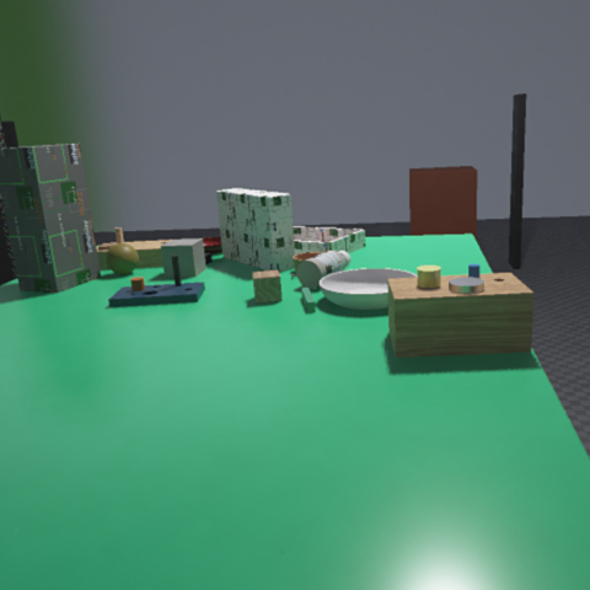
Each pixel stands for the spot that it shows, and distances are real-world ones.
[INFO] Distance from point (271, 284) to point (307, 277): 81mm
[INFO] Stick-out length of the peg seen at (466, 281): 8mm
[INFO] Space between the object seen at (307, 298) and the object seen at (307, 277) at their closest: 37mm
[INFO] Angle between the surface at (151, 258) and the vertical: 0°
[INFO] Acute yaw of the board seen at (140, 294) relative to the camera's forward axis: 88°
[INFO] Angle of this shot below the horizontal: 16°
